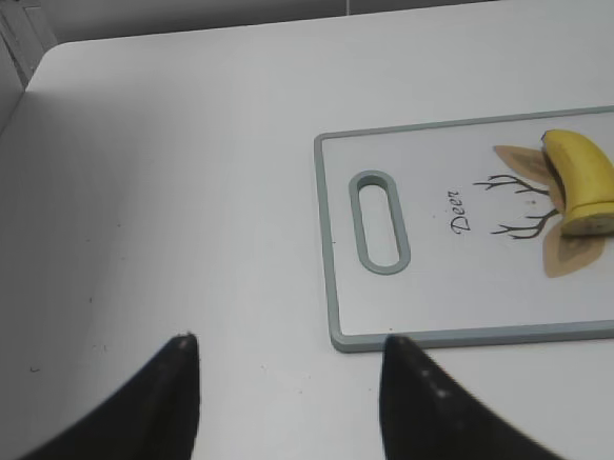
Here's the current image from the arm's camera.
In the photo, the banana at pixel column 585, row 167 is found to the right of the gripper.
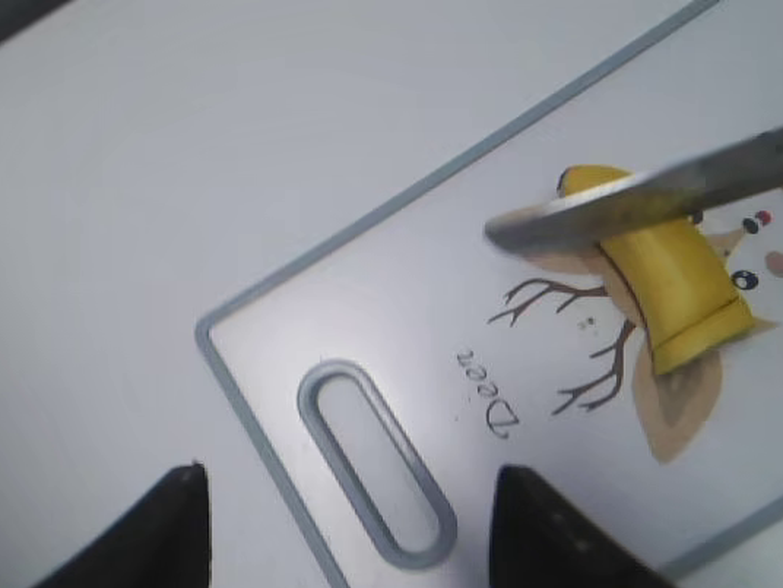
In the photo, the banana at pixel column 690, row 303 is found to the right of the gripper.
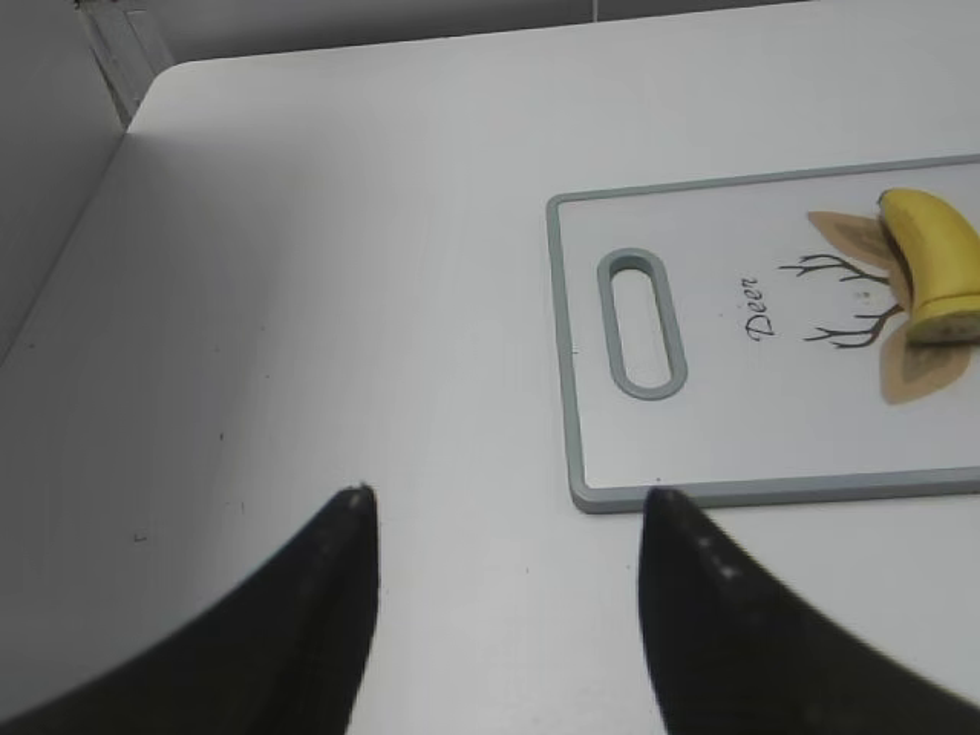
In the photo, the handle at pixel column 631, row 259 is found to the right of the gripper.
